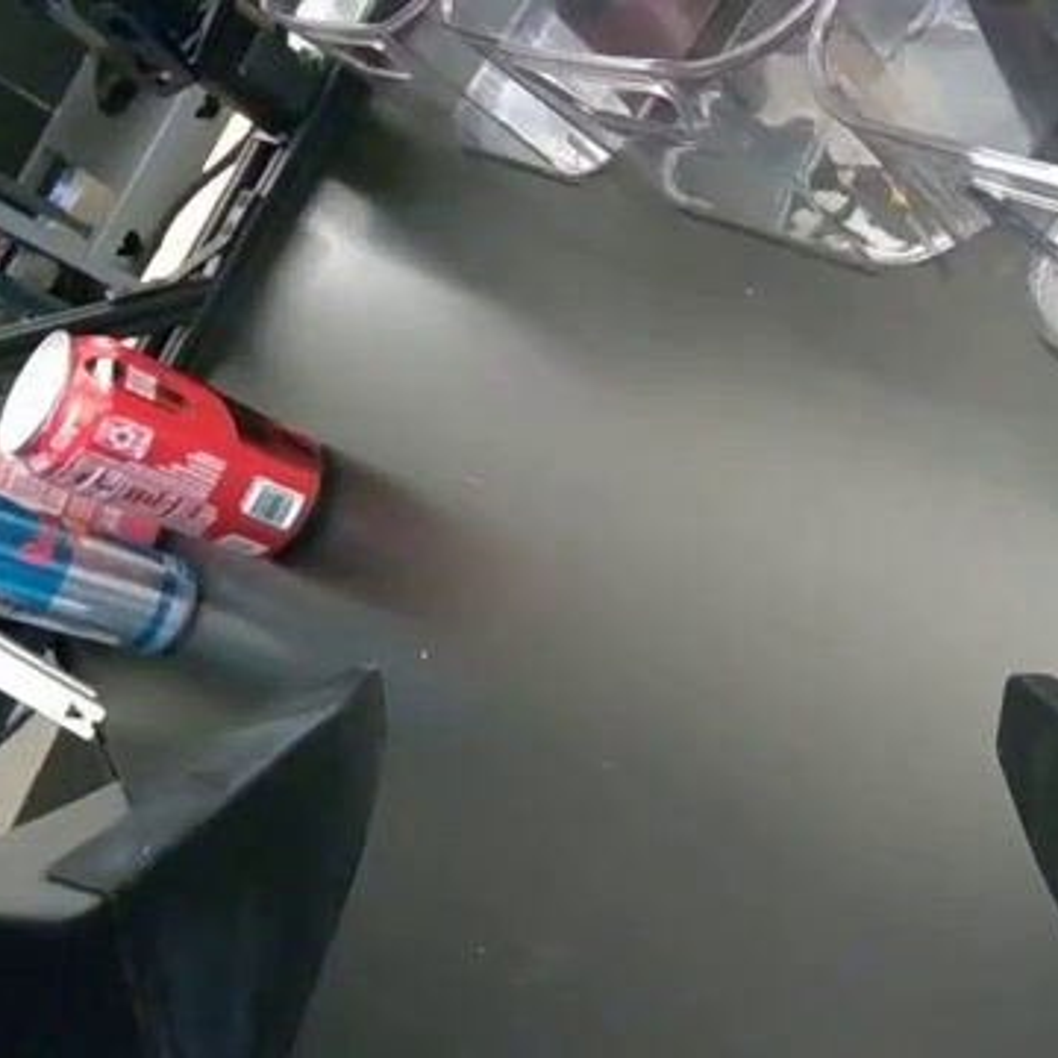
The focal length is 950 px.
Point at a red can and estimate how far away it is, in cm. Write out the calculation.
Position in the image: (166, 445)
Edges: (133, 514), (201, 383)
Apparent span = √((201 − 133)² + (514 − 383)²) = 148 px
Actual span ≈ 6.2 cm
Depth = focal length × actual span ÷ apparent span = 950 × 6.2 ÷ 148 = 39.8 cm
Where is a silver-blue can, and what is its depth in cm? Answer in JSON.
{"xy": [33, 559], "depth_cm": 43.8}
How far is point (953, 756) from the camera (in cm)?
23.3
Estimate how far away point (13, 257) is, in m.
2.551
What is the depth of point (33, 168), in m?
2.576
